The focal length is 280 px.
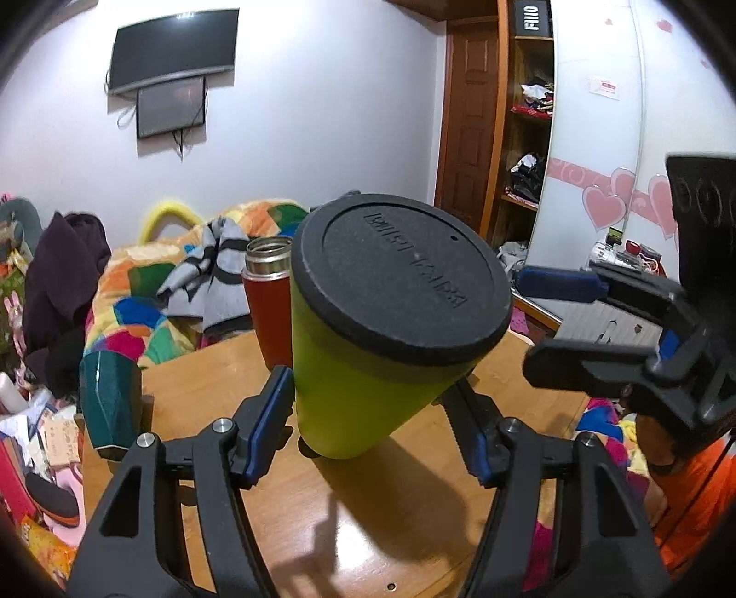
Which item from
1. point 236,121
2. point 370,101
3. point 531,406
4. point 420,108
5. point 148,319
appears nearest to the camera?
point 531,406

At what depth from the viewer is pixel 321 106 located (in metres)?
1.548

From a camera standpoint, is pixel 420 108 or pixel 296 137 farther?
pixel 420 108

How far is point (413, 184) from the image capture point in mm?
2376

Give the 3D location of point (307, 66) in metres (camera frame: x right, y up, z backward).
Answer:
(-0.389, 1.482, -1.332)

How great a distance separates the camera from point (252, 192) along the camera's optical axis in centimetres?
158.6

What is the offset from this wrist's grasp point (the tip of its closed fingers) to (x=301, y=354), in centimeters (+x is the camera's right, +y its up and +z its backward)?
(-2.0, 1.7, 4.6)

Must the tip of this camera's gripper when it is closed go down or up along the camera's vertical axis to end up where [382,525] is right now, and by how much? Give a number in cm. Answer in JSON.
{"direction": "down", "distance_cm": 11.9}

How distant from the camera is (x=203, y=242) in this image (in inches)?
22.05

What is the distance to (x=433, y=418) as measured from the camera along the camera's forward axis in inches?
8.91

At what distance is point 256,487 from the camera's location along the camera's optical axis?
0.165m

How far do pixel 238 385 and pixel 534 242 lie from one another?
1.480 metres

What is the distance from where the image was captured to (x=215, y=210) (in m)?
1.491

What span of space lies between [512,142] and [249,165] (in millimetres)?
1548

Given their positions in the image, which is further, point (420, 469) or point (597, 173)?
point (597, 173)

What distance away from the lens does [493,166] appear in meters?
1.283

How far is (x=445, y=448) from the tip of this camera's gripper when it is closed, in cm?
12.7

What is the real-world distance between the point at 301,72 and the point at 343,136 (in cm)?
57.5

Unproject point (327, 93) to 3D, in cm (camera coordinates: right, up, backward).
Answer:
(-27.6, 136.4, -151.8)

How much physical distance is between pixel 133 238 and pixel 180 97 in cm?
84.4

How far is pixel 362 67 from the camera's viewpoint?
1537 millimetres

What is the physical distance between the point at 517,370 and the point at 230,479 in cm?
30.1

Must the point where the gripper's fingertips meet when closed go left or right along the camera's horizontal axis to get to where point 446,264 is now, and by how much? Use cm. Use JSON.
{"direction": "right", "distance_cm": 2.2}

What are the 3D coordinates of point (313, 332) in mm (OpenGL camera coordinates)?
(-13, -8, -67)

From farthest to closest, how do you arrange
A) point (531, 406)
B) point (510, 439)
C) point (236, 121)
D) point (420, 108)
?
point (420, 108) > point (236, 121) > point (531, 406) > point (510, 439)

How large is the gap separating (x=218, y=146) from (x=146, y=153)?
0.451m

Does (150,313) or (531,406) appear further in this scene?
(150,313)
